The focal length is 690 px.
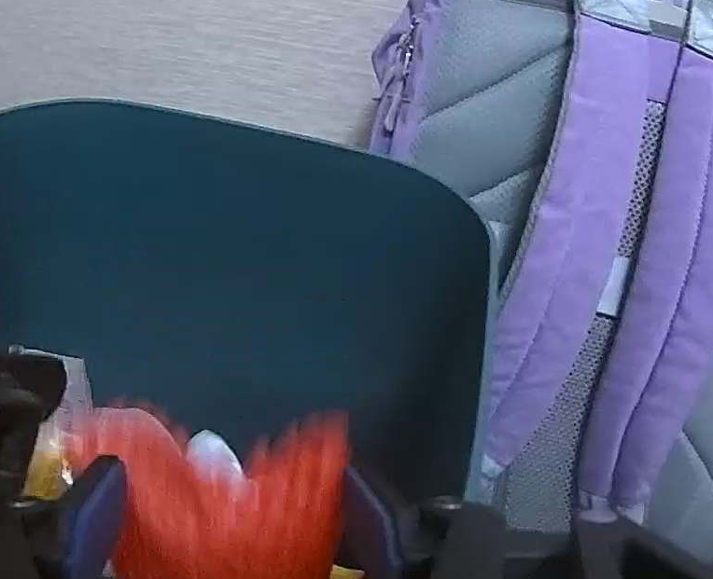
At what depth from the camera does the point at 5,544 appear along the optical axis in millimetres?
73

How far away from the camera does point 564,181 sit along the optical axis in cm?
35.7

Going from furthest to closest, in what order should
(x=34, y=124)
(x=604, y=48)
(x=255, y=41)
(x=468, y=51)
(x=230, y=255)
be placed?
(x=255, y=41) → (x=468, y=51) → (x=604, y=48) → (x=230, y=255) → (x=34, y=124)

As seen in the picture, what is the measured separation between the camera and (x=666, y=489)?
16.16 inches

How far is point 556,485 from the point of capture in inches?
17.07

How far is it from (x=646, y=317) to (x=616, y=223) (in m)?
0.06

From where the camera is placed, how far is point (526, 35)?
1.298 ft

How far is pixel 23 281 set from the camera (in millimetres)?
310

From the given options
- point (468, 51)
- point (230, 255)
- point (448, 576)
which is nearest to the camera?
point (448, 576)

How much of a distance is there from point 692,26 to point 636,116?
0.08m

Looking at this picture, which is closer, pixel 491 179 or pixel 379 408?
pixel 379 408

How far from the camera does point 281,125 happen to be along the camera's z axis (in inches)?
22.61

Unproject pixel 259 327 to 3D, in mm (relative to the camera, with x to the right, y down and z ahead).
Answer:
(-47, 19, 334)

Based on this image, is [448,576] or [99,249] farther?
[99,249]

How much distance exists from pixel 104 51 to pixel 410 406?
0.44 meters

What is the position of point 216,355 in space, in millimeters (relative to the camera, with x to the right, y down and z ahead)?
(-70, 33, 344)

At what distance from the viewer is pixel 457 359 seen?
23.4 centimetres

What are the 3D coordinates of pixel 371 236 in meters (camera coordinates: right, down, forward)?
(0.007, -0.023, 0.297)

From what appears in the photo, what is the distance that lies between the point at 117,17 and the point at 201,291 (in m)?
0.34

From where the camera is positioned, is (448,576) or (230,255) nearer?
(448,576)

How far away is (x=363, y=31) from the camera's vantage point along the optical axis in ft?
1.70

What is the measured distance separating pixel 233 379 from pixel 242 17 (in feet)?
1.05

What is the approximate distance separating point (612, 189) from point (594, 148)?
0.03m
